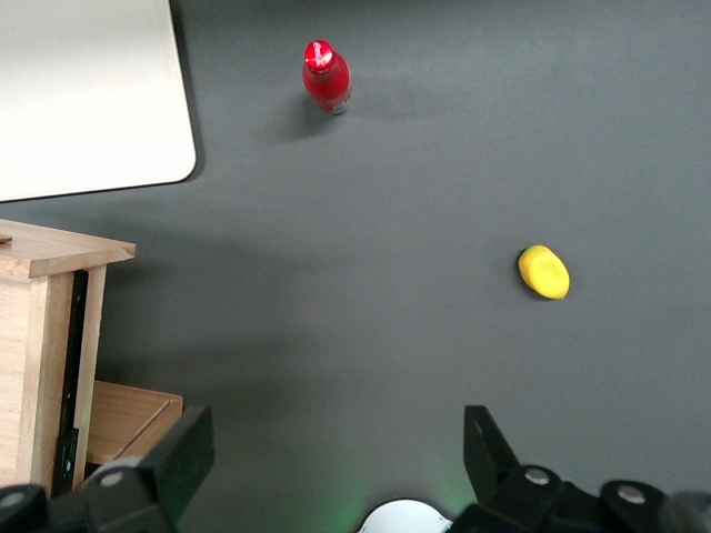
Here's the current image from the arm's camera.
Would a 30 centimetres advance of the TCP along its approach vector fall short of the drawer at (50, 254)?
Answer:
No.
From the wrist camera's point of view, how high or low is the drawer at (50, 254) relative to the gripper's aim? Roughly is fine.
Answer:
Up: 4 centimetres.
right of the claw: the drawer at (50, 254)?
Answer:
No.
